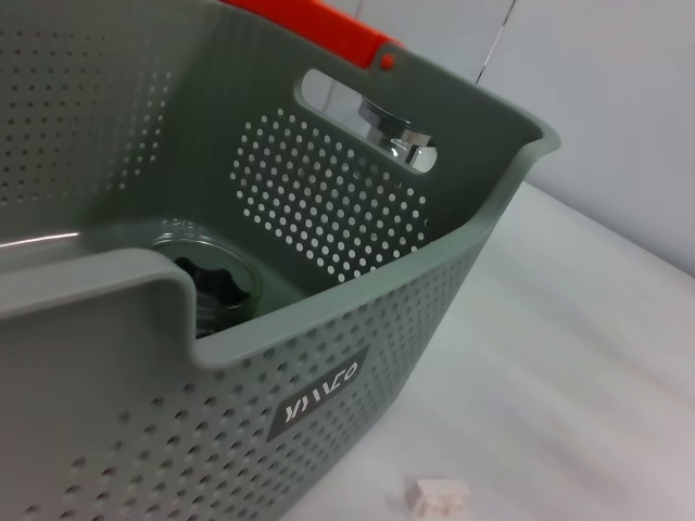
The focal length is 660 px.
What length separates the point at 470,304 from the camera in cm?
56.7

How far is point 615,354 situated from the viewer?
584mm

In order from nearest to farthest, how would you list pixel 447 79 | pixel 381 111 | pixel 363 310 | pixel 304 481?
pixel 363 310 < pixel 304 481 < pixel 447 79 < pixel 381 111

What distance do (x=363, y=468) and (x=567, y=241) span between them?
50.3 cm

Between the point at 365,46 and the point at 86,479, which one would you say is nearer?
the point at 86,479

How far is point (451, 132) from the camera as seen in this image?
39.2 centimetres

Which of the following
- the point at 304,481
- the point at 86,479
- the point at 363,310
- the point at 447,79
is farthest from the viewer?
the point at 447,79

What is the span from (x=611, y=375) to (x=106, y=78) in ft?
1.455

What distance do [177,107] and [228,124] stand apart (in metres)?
0.036

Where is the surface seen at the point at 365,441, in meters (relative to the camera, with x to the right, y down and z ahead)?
(0.015, 0.102, 0.385)

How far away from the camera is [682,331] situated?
677mm

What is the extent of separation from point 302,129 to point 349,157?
0.040 m

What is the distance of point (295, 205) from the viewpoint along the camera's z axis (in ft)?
1.532

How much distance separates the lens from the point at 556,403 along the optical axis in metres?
0.488

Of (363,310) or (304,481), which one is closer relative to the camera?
(363,310)

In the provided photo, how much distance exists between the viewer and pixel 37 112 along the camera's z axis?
383 millimetres

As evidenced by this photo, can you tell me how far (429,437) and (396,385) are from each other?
58 millimetres

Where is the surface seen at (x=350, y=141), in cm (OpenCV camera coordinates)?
(0.7, -8.1, 43.5)

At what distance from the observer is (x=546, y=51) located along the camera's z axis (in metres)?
0.879

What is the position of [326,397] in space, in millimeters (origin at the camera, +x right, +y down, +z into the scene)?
(-6, 53, 263)

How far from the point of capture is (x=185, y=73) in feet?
1.458

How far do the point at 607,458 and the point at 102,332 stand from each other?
1.338 ft
